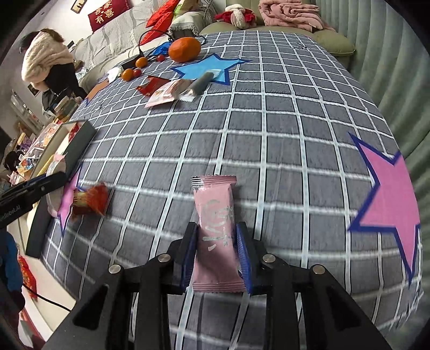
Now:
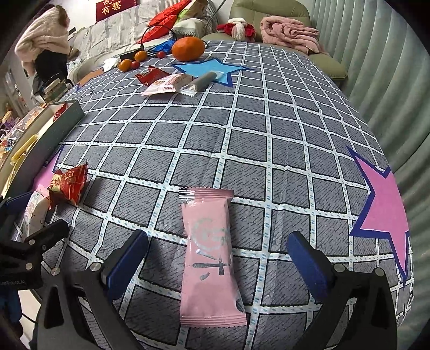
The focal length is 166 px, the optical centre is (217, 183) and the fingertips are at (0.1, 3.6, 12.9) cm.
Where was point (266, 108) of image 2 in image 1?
[263, 103]
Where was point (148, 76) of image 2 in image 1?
[148, 86]
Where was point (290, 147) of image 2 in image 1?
[286, 144]
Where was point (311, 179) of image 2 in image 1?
[307, 175]
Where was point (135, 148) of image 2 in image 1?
[144, 161]
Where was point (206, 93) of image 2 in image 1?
[204, 95]
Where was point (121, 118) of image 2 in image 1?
[130, 132]
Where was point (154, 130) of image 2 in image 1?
[159, 142]
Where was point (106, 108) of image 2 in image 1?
[116, 122]
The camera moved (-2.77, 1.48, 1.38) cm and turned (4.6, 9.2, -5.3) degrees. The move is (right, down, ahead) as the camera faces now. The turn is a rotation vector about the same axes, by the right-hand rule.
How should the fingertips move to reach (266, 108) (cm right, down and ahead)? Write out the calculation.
In image 1: (263, 103)
Lens distortion: large, but it mostly cancels out here
Without the rotation = (263, 103) rotated by (-4.6, -9.2, 5.3) degrees = (240, 124)
Disparity in x = 240 - 266 = -26 px
Pixels from centre = 240 - 217 = 23 px
Depth = (focal length * move right - pixels from centre * move ahead) / disparity = (166 * (-2.77) - 23 * 1.38) / (-26) = (-459.82 - 31.74) / (-26) = -491.56 / (-26) = 18.9 cm
Right of the camera: about 6.3 cm
Down from the camera: about -9.6 cm
Offset = (right, down, depth) - fingertips = (6.3, -9.6, 18.9) - (0.1, 3.6, 12.9) = (6.2, -13.2, 6.0) cm
Between the fingers? no
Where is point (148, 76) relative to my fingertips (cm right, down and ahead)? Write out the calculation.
In image 1: (148, 86)
Lens distortion: too large to triangulate
Depth: about 20.9 cm
Right of the camera: about -11.0 cm
Down from the camera: about -17.3 cm
Offset = (right, down, depth) - fingertips = (-11.0, -17.3, 20.9) - (0.1, 3.6, 12.9) = (-11.1, -20.9, 8.0) cm
Between the fingers? no
